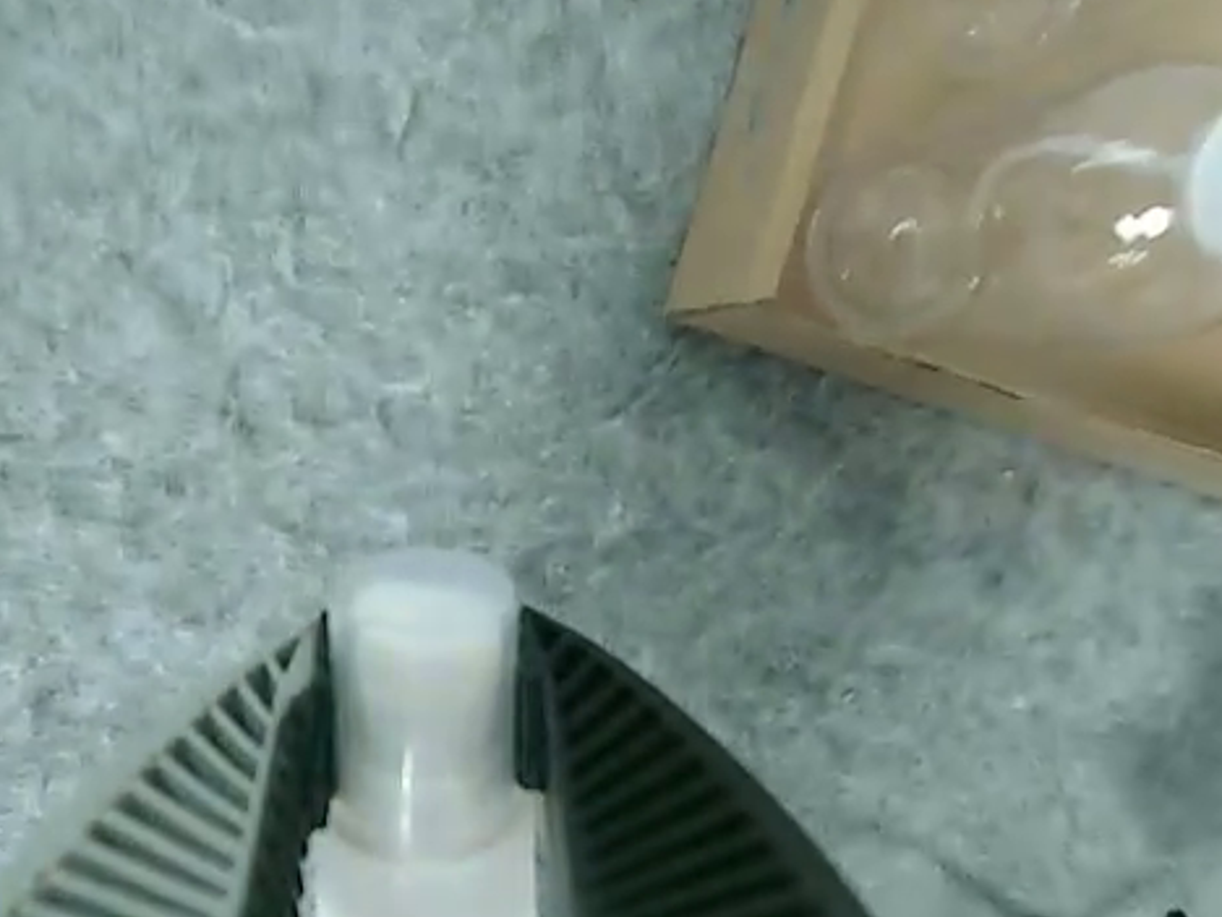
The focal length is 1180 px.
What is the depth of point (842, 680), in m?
0.253
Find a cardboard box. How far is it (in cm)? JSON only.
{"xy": [1220, 411], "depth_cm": 25.0}
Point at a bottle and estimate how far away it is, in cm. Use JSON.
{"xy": [1121, 215], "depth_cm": 24.3}
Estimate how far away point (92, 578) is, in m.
0.247
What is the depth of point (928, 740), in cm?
25.6
